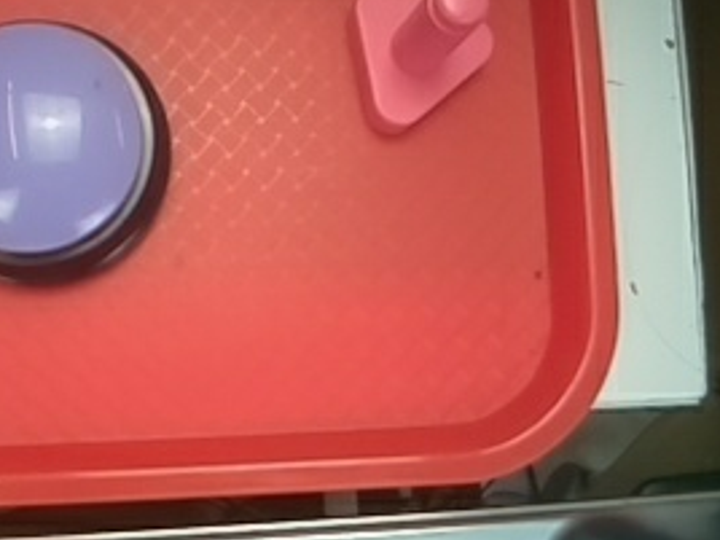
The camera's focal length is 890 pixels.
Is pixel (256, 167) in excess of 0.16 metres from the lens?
yep
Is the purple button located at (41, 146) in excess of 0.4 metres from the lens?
nope
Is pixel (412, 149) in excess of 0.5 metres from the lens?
nope
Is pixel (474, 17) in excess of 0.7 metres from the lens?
nope
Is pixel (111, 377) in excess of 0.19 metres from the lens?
yep
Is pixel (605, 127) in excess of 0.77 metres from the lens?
nope
